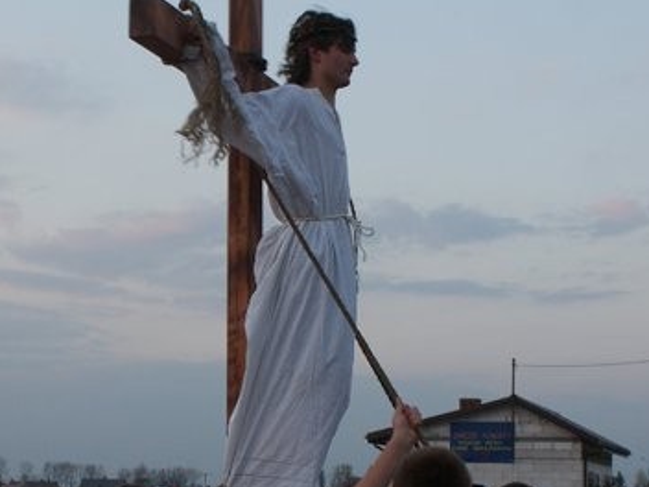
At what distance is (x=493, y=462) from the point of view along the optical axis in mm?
31045

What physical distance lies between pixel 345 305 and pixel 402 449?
2.16ft

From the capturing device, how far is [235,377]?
5228 millimetres

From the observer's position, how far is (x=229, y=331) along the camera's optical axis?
5295mm

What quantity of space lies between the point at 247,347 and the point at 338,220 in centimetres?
59

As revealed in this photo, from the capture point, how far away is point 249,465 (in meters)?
5.03

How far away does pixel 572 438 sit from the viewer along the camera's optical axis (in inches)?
1217

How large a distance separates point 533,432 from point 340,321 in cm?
2696

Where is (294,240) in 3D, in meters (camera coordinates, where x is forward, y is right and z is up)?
(5.17, -0.11, 0.01)

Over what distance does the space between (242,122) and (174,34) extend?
38cm

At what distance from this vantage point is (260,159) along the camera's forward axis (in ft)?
16.5

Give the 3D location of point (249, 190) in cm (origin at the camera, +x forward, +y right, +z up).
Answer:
(536, -28, 20)

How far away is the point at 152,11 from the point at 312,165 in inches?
33.2

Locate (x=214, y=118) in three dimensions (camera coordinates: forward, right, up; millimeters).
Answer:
(4995, -384, 435)

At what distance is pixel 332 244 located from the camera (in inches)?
204

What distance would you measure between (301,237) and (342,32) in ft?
3.02

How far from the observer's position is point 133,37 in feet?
15.7

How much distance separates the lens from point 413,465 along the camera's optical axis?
4.00 m
